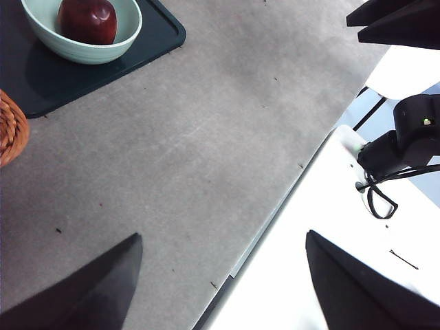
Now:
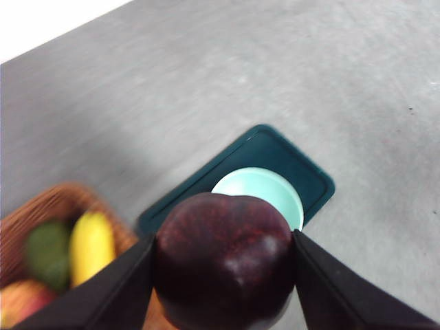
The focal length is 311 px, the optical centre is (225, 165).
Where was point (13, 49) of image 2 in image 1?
out of view
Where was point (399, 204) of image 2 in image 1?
[246, 66]
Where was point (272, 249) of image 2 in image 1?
moved
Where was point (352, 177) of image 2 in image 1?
[205, 35]
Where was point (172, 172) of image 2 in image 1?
out of view
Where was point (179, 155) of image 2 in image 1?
out of view
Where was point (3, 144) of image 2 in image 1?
out of view
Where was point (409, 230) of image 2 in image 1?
[252, 86]
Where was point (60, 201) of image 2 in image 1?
out of view
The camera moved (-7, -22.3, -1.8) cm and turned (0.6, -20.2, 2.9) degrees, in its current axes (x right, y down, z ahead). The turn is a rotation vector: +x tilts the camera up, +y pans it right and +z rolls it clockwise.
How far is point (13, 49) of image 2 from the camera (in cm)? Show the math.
In image 1: out of view, so can't triangulate
Depth by eye: about 51.0 cm
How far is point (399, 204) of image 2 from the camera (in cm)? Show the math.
In image 1: (246, 66)
Lens distortion: small
Corrected for the turn = (246, 66) rotated by (-0.6, 20.2, -2.9) degrees = (358, 57)
Shift in y = 57 - 204 = -147 px
Pixels from centre = 57 - 165 = -108 px
Depth = (focal length * move down - pixels from centre * move ahead) / shift = (311 * (-22.3) - (-108) * (-1.8)) / (-147) = (-6935.3 - 194.4) / (-147) = -7129.7 / (-147) = 48.5 cm
